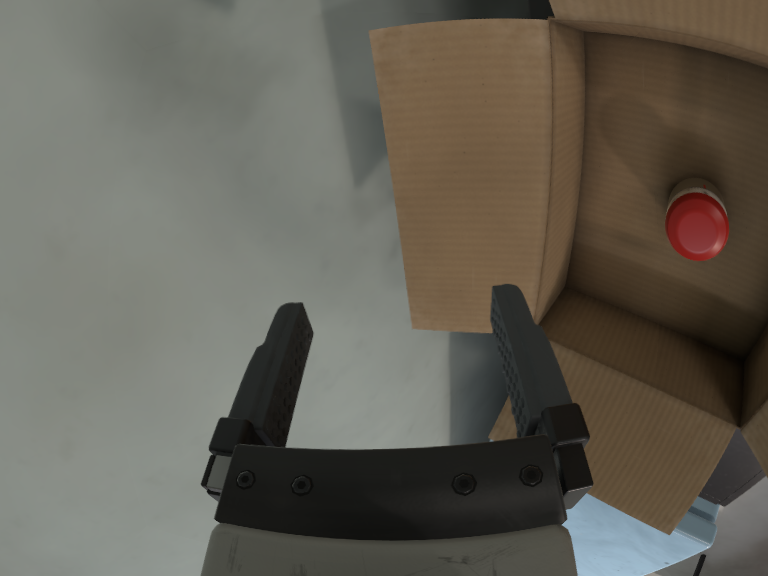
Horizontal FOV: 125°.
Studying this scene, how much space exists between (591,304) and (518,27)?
12.44 inches

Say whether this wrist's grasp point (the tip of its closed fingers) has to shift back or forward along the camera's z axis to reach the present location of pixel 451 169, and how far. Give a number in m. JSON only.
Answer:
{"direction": "forward", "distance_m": 0.140}

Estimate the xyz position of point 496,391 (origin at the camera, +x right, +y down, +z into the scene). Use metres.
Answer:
(0.471, 0.434, 1.379)

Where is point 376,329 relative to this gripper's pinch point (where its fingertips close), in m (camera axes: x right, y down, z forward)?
(-0.019, 0.067, 0.506)

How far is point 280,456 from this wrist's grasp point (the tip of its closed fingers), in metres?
0.074

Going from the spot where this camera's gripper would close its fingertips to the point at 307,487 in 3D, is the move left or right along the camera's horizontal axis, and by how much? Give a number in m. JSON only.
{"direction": "left", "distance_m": 0.020}

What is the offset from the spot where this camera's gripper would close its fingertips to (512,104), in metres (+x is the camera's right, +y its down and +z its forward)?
(0.090, -0.144, 0.094)

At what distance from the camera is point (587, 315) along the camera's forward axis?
0.360 metres

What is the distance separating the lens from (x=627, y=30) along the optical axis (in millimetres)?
170

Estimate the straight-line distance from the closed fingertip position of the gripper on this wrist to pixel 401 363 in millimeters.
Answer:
631

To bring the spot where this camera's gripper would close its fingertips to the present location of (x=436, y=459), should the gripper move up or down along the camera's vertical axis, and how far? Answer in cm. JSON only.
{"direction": "down", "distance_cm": 2.5}

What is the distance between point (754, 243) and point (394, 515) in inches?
15.36

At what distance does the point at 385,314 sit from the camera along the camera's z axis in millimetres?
640

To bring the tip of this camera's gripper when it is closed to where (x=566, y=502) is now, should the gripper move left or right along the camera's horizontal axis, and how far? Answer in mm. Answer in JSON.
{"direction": "right", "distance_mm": 38}

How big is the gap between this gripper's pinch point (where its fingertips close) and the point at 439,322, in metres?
0.252

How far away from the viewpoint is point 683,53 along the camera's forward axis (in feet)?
0.570

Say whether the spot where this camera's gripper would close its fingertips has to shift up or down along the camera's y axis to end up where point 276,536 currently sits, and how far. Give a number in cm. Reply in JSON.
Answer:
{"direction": "down", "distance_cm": 3.8}

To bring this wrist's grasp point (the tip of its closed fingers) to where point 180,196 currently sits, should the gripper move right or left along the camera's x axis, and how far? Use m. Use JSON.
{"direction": "left", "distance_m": 0.218}

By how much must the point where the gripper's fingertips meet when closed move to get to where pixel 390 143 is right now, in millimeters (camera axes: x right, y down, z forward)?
(0, -125, 138)

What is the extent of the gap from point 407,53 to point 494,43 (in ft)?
0.211
